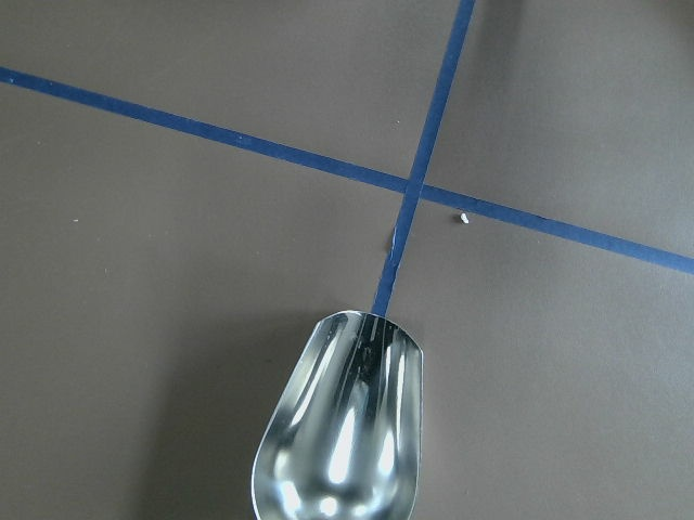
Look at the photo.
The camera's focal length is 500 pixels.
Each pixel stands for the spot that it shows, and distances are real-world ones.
* **Euclidean the spot at pixel x=286, y=332–the spot at pixel x=659, y=41:** 32.3 centimetres
* **the spot at pixel x=149, y=236–the spot at pixel x=283, y=225 distance:** 9.1 centimetres
* **camera depth of the spot at pixel x=149, y=236:** 33.9 centimetres
* **measured distance the spot at pixel x=120, y=199 to the spot at pixel x=528, y=51:** 29.6 centimetres
* **the spot at pixel x=286, y=332 distance from lens:** 33.6 centimetres
* **the spot at pixel x=120, y=199 depth from viewpoint:** 34.1 centimetres
